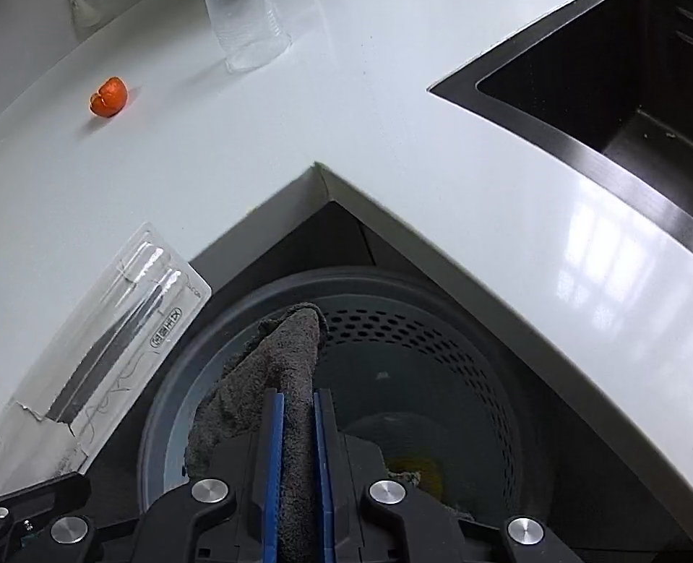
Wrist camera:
the white L-shaped counter located at (365, 114) z-depth:
286 mm
greater camera distance (point (300, 339), the basket located at (473, 367)):
the basket located at (473, 367)
distance from camera to point (332, 4):
413 mm
camera range to point (537, 445):
212 mm
